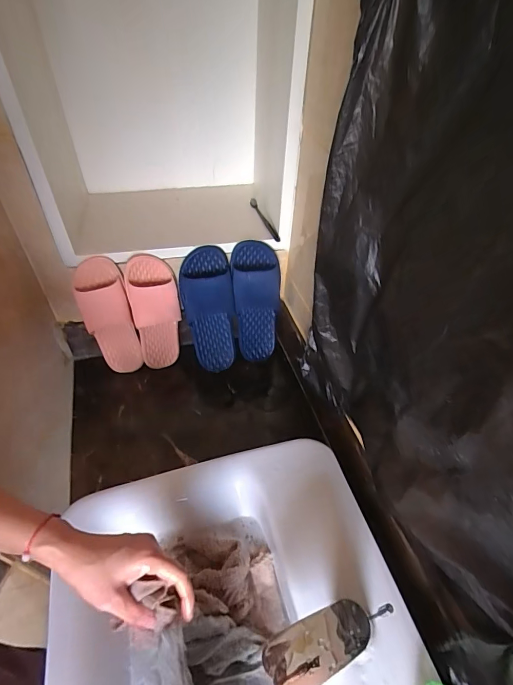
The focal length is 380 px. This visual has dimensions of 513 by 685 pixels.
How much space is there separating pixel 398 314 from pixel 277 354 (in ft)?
1.638

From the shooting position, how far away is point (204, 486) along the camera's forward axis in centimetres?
61.8

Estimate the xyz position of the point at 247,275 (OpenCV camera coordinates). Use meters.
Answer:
(-0.019, -0.136, 0.776)

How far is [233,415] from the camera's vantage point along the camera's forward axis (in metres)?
0.826

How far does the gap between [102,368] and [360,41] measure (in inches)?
30.61

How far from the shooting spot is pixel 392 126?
0.364 m

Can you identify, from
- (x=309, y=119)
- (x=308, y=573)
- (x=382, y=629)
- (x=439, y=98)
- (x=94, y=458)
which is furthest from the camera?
(x=94, y=458)

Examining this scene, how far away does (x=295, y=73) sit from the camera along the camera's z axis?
56.9 cm

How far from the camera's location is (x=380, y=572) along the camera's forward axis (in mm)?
523

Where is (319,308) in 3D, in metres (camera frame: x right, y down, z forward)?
(0.093, -0.050, 0.560)

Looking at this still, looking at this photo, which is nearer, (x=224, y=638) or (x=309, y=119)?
(x=224, y=638)

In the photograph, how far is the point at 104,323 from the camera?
767 mm

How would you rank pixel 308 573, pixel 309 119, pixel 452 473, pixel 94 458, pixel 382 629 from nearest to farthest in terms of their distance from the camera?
pixel 452 473
pixel 382 629
pixel 308 573
pixel 309 119
pixel 94 458

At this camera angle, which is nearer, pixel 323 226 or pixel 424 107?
pixel 424 107

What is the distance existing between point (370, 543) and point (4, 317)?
2.652 feet

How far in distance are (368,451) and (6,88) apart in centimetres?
77.9

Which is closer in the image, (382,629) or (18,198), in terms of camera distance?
(382,629)

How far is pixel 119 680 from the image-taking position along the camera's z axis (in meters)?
0.475

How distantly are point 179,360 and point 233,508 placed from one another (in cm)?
40.4

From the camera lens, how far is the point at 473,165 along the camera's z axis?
0.301 meters

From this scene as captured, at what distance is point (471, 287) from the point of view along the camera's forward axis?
0.982 ft

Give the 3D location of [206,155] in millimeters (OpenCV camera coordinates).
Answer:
(-135, -503, 1032)

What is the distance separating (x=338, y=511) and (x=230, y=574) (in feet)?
0.594
